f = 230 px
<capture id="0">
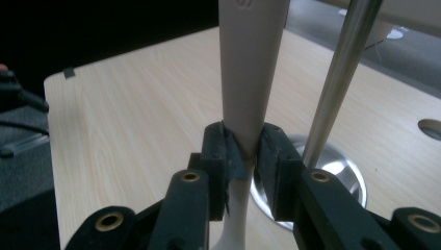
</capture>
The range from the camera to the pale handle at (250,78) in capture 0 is 0.074 metres.
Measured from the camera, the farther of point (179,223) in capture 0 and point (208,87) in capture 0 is point (208,87) in capture 0.
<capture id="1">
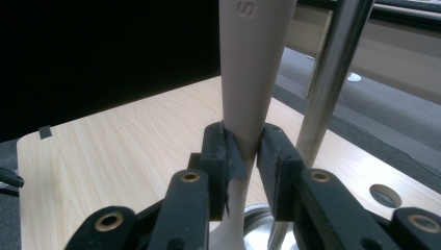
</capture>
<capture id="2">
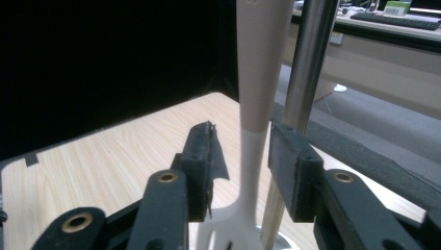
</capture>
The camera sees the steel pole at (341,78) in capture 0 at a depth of 0.177 metres.
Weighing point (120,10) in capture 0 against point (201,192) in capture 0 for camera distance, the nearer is point (201,192) in capture 0.
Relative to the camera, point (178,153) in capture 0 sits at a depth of 0.328 metres.
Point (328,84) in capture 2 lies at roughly 2.040 metres from the camera.
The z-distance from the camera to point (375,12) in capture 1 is 1.106 metres.
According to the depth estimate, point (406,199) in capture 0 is 0.265 metres from the camera.
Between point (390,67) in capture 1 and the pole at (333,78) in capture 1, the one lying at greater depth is point (390,67) in capture 1.
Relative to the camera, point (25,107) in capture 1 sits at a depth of 0.631 metres.
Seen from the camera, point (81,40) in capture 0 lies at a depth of 0.654 metres.
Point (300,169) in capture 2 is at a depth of 0.073 metres.
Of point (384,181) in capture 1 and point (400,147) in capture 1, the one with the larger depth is point (400,147) in capture 1.
